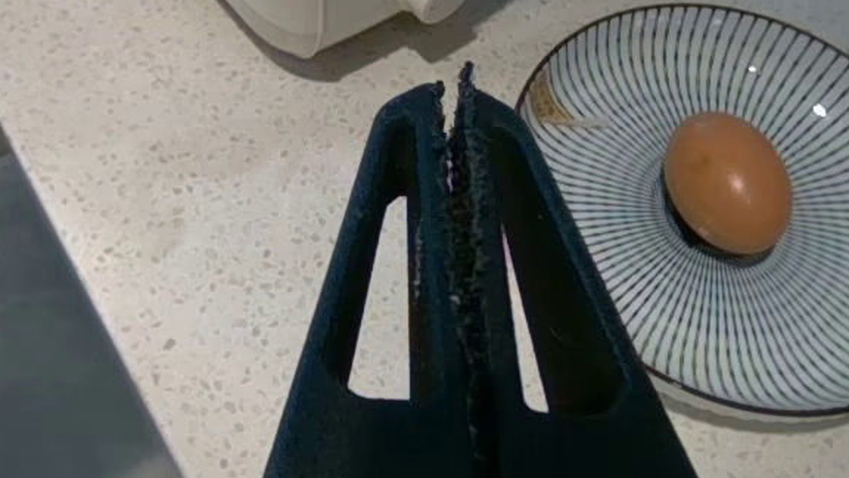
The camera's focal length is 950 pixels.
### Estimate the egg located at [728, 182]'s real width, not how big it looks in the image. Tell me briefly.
0.043 m, roughly.

